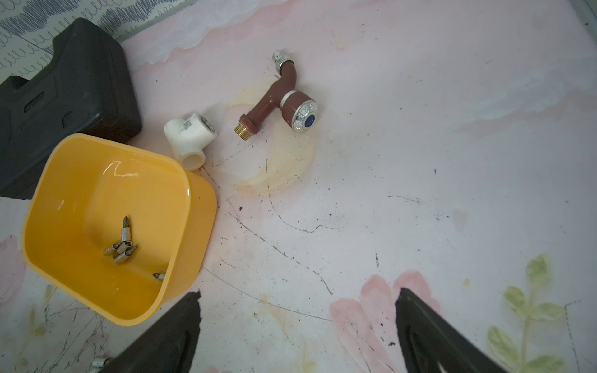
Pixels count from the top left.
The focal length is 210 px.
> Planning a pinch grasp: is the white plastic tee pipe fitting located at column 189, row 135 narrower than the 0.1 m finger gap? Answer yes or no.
Yes
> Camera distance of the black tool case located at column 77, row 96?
0.286 m
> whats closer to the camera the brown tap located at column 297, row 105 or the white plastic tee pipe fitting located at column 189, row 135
The brown tap
